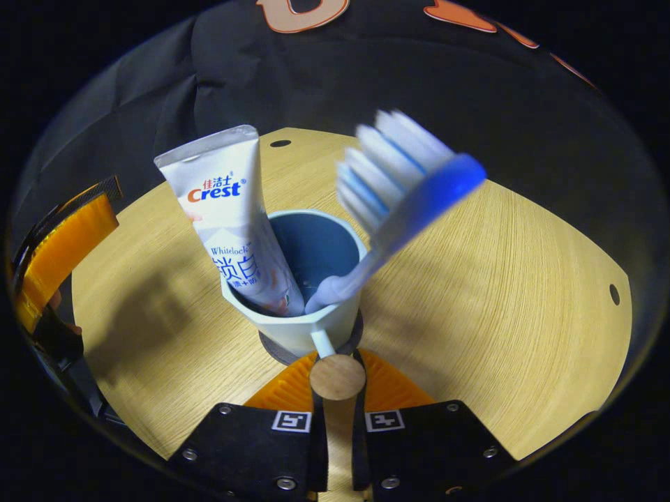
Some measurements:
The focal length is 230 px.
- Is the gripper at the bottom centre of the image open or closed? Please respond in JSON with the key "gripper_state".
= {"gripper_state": "closed"}
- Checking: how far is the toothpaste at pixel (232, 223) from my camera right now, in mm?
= 87
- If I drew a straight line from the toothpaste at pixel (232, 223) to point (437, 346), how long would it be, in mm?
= 226
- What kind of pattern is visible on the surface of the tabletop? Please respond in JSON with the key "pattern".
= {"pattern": "wood grain"}
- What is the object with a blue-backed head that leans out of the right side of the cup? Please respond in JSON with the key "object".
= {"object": "toothbrush"}
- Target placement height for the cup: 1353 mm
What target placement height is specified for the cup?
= The specified target placement height for the cup is 1353 mm.
